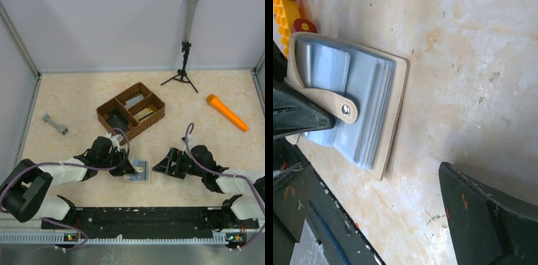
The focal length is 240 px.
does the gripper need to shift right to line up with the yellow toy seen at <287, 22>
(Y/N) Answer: N
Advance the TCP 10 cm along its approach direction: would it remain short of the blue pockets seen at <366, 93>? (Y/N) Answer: N
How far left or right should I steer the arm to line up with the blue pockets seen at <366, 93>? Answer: Measured sideways from the fingers, the position of the blue pockets seen at <366, 93> is 0.6 cm to the left.
